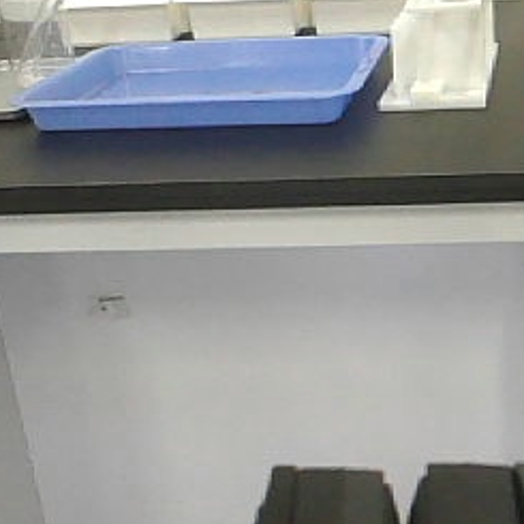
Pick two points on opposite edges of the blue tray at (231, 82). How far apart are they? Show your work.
Physical size ≈ 32.4 cm
Edge pixels: (26, 90), (366, 77)
Size in the image = √((366 - 26)² + (90 - 77)²) = 340 px
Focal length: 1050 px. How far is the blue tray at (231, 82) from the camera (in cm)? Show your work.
Distance from the camera = focal length · physical size / size in the image = 1050 · 32.4 / 340 = 100.1 cm
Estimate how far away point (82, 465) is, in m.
1.41
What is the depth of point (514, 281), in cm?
124.2
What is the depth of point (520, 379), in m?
1.29
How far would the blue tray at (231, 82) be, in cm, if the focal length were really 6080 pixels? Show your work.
Distance from the camera = focal length · physical size / size in the image = 6080 · 32.4 / 340 = 579.4 cm
